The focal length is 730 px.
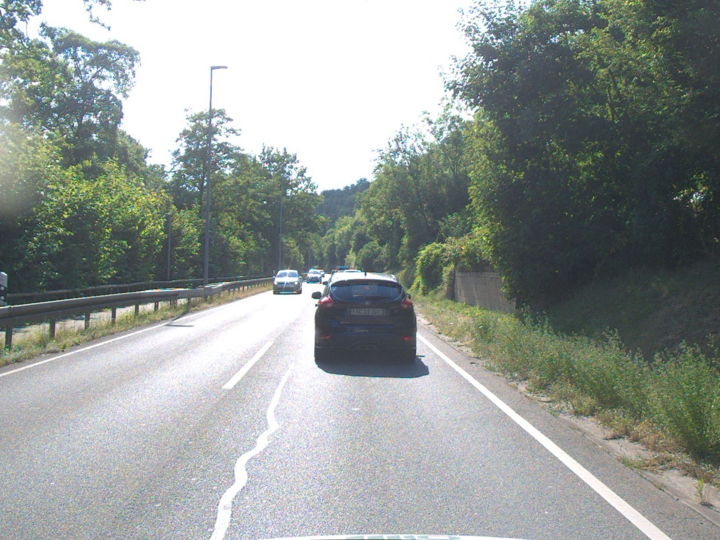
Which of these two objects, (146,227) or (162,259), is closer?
(146,227)

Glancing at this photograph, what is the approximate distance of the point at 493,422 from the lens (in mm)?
7422

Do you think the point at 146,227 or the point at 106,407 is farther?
the point at 146,227

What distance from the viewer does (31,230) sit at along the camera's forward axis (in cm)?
2084

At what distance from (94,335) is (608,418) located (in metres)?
11.7

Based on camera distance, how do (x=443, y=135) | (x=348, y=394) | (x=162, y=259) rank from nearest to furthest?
(x=348, y=394) < (x=162, y=259) < (x=443, y=135)

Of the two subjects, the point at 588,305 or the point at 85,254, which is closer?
the point at 588,305

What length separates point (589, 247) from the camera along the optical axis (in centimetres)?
1701

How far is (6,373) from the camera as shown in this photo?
1042 cm

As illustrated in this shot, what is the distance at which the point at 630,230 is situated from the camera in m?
15.2

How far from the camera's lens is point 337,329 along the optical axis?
11.8 m

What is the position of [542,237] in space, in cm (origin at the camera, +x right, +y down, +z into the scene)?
(451, -76, 1787)

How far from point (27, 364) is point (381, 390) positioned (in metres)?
5.93

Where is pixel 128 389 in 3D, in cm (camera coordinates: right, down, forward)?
(-288, 142, 908)

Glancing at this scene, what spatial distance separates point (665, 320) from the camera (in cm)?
1178

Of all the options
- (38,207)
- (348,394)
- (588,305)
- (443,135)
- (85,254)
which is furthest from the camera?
(443,135)

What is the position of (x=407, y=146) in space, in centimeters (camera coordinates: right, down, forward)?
(386, -949, 5818)

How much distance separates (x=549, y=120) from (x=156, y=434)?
12826mm

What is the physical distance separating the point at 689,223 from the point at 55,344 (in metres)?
14.1

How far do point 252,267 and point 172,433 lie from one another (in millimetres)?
67080

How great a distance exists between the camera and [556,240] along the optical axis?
17452 millimetres

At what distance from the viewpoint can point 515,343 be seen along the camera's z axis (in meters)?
11.8

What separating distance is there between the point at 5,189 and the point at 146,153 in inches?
1188
